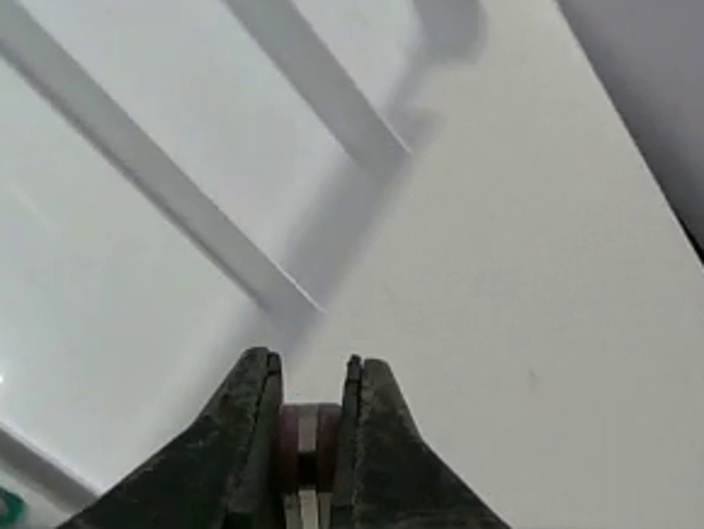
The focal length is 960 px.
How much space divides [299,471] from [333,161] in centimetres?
29.8

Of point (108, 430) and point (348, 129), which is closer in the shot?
point (108, 430)

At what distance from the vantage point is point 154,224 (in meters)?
0.349

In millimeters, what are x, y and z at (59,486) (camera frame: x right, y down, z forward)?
(-100, 76, 325)

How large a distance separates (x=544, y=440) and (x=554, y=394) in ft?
0.087

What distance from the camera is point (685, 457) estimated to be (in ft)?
2.144

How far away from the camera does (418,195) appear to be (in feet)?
1.484

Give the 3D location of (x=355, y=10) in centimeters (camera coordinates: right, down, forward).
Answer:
(0.2, -11.0, 41.4)

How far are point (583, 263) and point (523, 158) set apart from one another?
0.083m

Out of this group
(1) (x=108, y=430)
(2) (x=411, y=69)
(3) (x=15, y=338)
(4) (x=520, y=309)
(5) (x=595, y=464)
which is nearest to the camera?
(3) (x=15, y=338)

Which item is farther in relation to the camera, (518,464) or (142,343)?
(518,464)

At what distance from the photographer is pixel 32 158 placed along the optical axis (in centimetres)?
31.6

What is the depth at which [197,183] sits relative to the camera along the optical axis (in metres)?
0.357

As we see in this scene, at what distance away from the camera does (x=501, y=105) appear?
0.493 meters

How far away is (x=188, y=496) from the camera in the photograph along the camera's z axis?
88 millimetres

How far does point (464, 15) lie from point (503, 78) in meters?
0.077

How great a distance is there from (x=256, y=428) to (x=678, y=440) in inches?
23.27

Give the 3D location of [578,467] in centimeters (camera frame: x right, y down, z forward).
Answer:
(13.4, 11.9, 55.9)

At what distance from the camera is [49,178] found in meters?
0.320

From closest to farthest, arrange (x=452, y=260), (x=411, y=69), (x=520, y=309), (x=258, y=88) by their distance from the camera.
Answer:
1. (x=258, y=88)
2. (x=411, y=69)
3. (x=452, y=260)
4. (x=520, y=309)

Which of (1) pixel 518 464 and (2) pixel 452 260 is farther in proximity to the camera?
(1) pixel 518 464

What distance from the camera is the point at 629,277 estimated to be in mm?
590

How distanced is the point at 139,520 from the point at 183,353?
28.2cm
